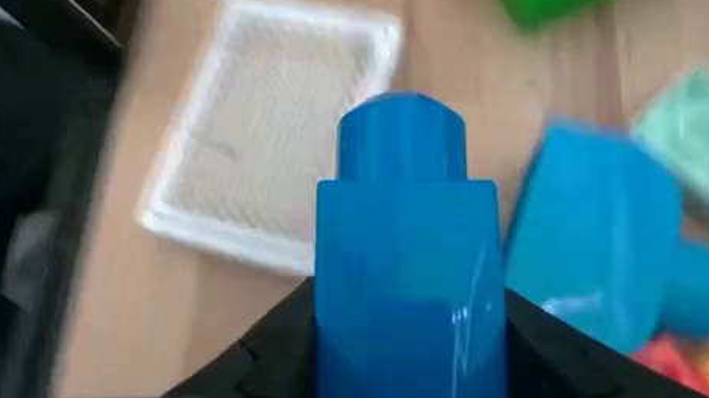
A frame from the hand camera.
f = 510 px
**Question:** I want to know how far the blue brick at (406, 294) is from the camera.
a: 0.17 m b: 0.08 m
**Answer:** b

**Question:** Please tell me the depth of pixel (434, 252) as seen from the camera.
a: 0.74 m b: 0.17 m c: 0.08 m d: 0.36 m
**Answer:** c

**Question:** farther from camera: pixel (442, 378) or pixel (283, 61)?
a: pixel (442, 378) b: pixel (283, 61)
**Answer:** b

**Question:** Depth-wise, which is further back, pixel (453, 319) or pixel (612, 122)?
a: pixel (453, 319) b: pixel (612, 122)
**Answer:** b

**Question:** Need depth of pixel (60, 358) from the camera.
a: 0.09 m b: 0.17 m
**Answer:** b

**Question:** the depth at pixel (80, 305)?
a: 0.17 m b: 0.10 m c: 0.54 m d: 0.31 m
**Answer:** a

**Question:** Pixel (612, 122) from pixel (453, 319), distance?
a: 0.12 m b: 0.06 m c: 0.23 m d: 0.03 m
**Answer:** a

